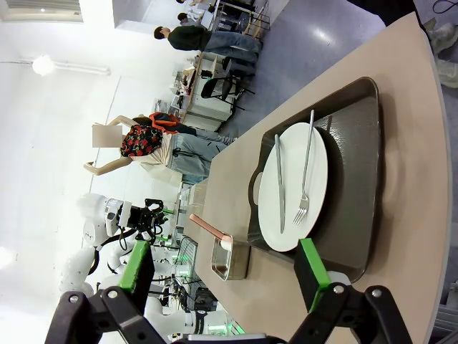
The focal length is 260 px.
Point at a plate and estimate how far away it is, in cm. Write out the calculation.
Location: (293, 140)
Endpoints: (281, 250), (304, 122)
Size in the image = √((304 − 281)² + (250 − 122)²) = 130 px
True size ≈ 25.3 cm
Distance = focal length × true size ÷ size in the image = 260 × 25.3 ÷ 130 = 50.6 cm
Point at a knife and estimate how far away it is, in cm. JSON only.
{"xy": [277, 140], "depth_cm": 57.6}
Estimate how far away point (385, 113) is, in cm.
31.5
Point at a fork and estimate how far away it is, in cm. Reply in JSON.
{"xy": [303, 209], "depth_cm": 45.2}
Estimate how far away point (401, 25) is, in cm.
28.2
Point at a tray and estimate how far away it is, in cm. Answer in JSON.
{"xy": [348, 125], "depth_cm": 38.6}
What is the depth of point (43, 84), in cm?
351.5
